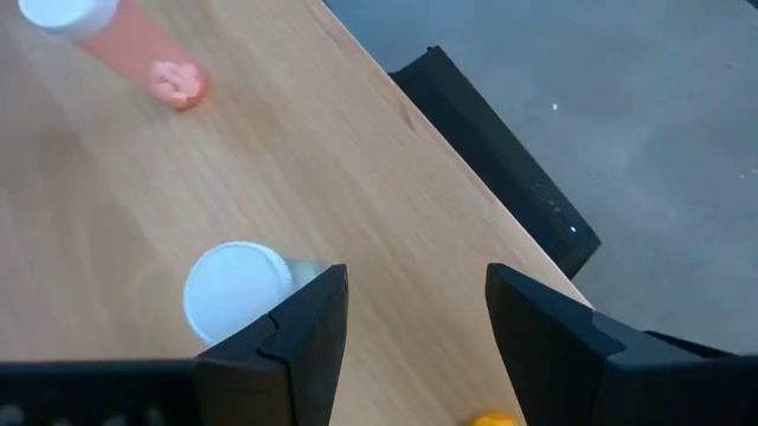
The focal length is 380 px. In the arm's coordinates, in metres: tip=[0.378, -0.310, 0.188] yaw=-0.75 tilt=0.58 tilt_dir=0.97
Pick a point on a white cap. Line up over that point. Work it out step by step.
White cap: at (238, 285)
Going straight down, the gripper lands at: (425, 283)
Offset right in the image ≈ -0.045 m
Offset up in the image ≈ -0.003 m
Image right, in the arm's axes = (cos(yaw), sin(yaw)) = (cos(-0.75), sin(-0.75)) = (0.732, -0.682)
Image up, in the arm's axes = (-sin(yaw), cos(yaw)) = (0.682, 0.732)
Move = offset right × image right + offset up × image up = -0.045 × (0.732, -0.682) + (-0.003) × (0.682, 0.732) = (-0.035, 0.028) m
Goal = tip + move = (0.378, -0.310) + (-0.035, 0.028) = (0.343, -0.282) m
Length of the move = √((-0.035)² + 0.028²) = 0.045 m
Lined up to begin with (within 0.02 m)? 0.045 ≥ 0.02, so no
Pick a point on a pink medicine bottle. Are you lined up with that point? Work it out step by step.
Pink medicine bottle: at (109, 27)
Going straight down, the gripper lands at: (425, 283)
Offset right in the image ≈ -0.094 m
Offset up in the image ≈ 0.075 m
Image right, in the arm's axes = (cos(yaw), sin(yaw)) = (cos(-0.75), sin(-0.75)) = (0.732, -0.682)
Image up, in the arm's axes = (-sin(yaw), cos(yaw)) = (0.682, 0.732)
Move = offset right × image right + offset up × image up = -0.094 × (0.732, -0.682) + 0.075 × (0.682, 0.732) = (-0.018, 0.119) m
Goal = tip + move = (0.378, -0.310) + (-0.018, 0.119) = (0.360, -0.191) m
Length of the move = √((-0.018)² + 0.119²) = 0.120 m
Lined up (within 0.02 m)? 0.120 ≥ 0.02, so no
